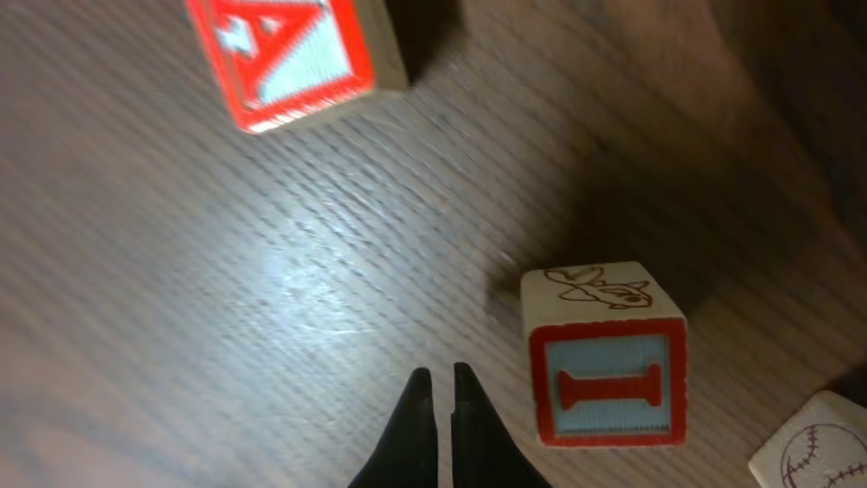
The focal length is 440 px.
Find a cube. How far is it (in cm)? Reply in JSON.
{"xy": [603, 319], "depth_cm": 8.3}
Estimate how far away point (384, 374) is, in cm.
13.1
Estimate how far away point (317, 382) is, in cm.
13.5
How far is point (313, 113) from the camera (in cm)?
8.3
